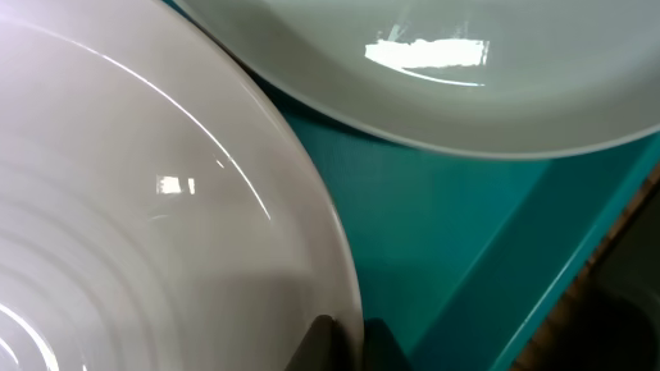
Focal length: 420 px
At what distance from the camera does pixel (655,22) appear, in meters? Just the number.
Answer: 0.101
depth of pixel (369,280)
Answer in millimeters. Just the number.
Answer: 106
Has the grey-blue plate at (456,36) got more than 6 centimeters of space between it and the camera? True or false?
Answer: true
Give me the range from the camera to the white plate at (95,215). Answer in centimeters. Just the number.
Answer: 9.1
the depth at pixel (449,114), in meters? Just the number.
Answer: 0.099
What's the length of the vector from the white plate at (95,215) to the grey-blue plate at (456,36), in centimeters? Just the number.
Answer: 9.2
